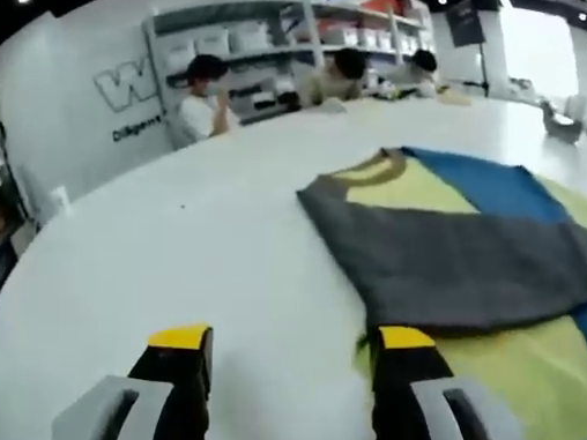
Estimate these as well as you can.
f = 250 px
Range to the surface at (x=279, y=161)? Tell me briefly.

About 0.434 m from the camera.

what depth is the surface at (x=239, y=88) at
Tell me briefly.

Roughly 2.436 m from the viewpoint.

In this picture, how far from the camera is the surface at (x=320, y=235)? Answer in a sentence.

The surface at (x=320, y=235) sits about 0.218 m away.

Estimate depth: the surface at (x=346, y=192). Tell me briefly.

Estimated at 0.272 m.

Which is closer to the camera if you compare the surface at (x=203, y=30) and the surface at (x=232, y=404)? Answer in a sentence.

The surface at (x=232, y=404) is the nearer one.

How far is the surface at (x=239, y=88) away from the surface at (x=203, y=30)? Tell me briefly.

Somewhere around 0.830 m.

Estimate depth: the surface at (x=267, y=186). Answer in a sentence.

I'd estimate 0.340 m.

